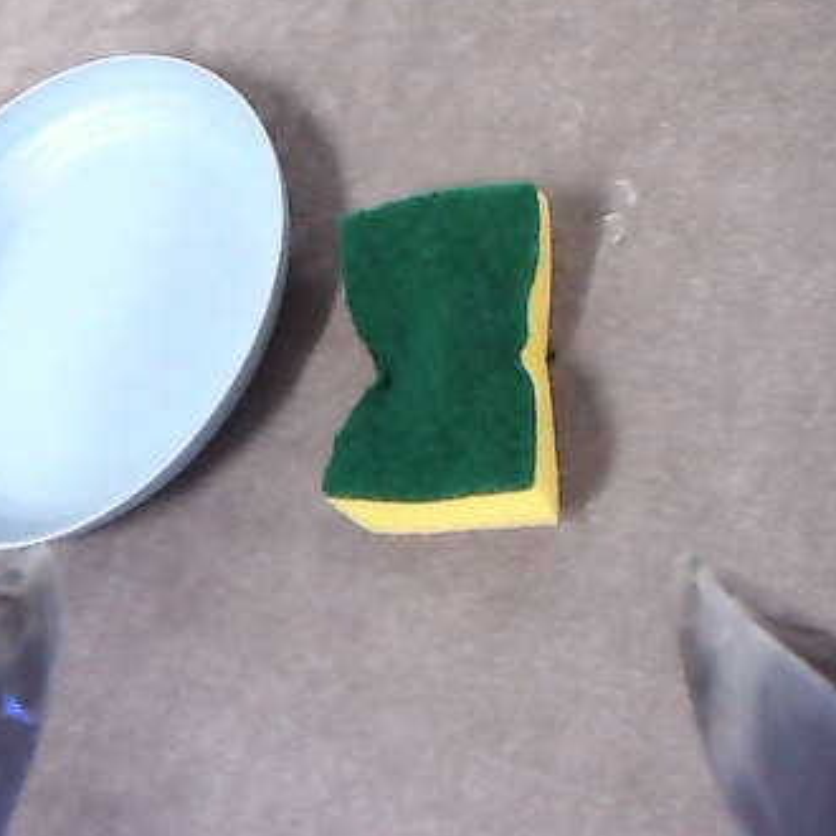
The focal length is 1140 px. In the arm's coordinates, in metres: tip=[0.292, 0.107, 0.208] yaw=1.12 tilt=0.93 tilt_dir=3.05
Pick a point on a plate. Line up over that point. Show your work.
Plate: pixel (69, 333)
Where the gripper would land: (689, 798)
Gap right in the picture ~ -0.216 m
Gap up in the picture ~ 0.178 m
Picture right, in the arm's axes = (cos(yaw), sin(yaw)) = (cos(1.12), sin(1.12)) = (0.436, 0.900)
Picture up, in the arm's axes = (-sin(yaw), cos(yaw)) = (-0.900, 0.436)
Move = gap right * picture right + gap up * picture up = -0.216 * (0.436, 0.900) + 0.178 * (-0.900, 0.436) = (-0.254, -0.117) m
Goal = tip + move = (0.292, 0.107) + (-0.254, -0.117) = (0.038, -0.010) m
Length of the move = sqrt((-0.254)**2 + (-0.117)**2) = 0.280 m
Already lined up (within 0.02 m)? 0.280 >= 0.02, so no
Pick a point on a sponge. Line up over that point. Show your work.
Sponge: pixel (452, 358)
Where the gripper would land: (689, 798)
Gap right in the picture ~ -0.047 m
Gap up in the picture ~ 0.118 m
Picture right, in the arm's axes = (cos(yaw), sin(yaw)) = (cos(1.12), sin(1.12)) = (0.436, 0.900)
Picture up, in the arm's axes = (-sin(yaw), cos(yaw)) = (-0.900, 0.436)
Move = gap right * picture right + gap up * picture up = -0.047 * (0.436, 0.900) + 0.118 * (-0.900, 0.436) = (-0.127, 0.009) m
Goal = tip + move = (0.292, 0.107) + (-0.127, 0.009) = (0.165, 0.116) m
Length of the move = sqrt((-0.127)**2 + 0.009**2) = 0.127 m
Already lined up (within 0.02 m)? 0.127 >= 0.02, so no
